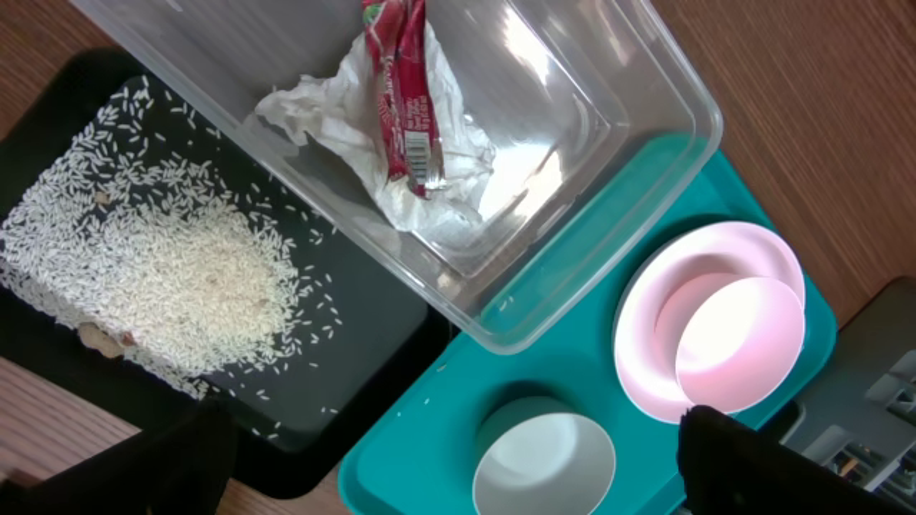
I can touch the black tray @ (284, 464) with my fingertips by moving 0.137 m left, 0.229 m down and 0.181 m forward.
